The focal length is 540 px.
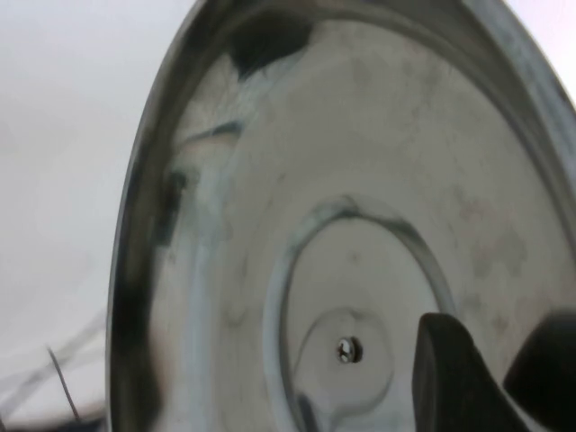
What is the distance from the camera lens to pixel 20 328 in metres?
0.426

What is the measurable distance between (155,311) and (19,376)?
0.273m

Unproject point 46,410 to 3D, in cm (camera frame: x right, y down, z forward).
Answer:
(-17.9, 14.1, 41.3)

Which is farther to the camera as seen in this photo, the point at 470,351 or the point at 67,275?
the point at 67,275

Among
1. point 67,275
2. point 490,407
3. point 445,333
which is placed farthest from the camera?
point 67,275

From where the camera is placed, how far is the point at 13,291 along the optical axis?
40.6 cm

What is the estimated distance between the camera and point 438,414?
0.076m

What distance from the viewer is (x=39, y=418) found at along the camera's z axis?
1.334 feet

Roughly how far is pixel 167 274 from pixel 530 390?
0.144m

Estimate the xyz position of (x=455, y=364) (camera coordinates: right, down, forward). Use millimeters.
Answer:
(28, 23, 90)

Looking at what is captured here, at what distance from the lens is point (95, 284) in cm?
43.4

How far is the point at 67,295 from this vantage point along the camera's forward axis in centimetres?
42.9

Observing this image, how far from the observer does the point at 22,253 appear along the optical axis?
15.39 inches

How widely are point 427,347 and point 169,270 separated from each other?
0.452 ft

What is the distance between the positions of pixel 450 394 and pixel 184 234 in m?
0.154

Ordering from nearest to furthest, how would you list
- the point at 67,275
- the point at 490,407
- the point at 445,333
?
the point at 490,407 < the point at 445,333 < the point at 67,275

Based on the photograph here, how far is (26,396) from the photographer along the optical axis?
0.416m

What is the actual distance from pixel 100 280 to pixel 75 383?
86 millimetres

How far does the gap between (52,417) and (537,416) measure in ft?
1.279

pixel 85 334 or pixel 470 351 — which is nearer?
pixel 470 351

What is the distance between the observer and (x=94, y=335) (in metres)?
0.474

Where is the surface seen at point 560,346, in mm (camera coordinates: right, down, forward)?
(51, 23, 102)
